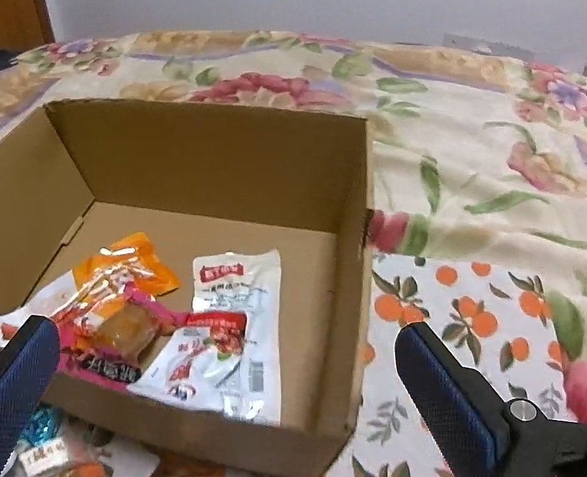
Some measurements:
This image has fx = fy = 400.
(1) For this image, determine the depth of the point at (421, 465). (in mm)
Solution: 238
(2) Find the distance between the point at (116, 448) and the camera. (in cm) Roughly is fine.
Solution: 23
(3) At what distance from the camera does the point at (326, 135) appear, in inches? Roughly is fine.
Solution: 12
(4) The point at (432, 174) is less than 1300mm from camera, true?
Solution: Yes.
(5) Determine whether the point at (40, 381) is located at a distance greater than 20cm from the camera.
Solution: No.
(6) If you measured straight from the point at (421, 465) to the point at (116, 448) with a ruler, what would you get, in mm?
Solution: 210
